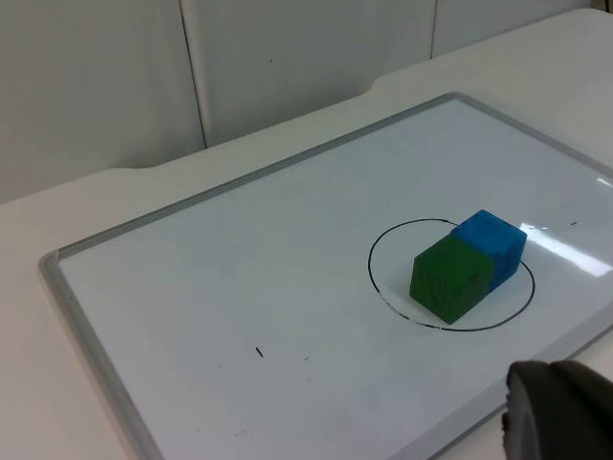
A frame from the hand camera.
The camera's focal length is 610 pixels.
| the green cube at 448,279 range from camera | 50.0 cm |
| depth to the spot at pixel 58,130 | 68.3 cm |
| depth reading for the blue cube at 494,241 | 52.7 cm |
| camera depth of the spot at pixel 522,319 | 52.6 cm |
| farthest of the spot at pixel 135,170 and the spot at pixel 123,375 | The spot at pixel 135,170 |
| distance camera to the spot at pixel 454,161 | 71.9 cm |
| depth at the spot at pixel 219,133 | 81.1 cm |
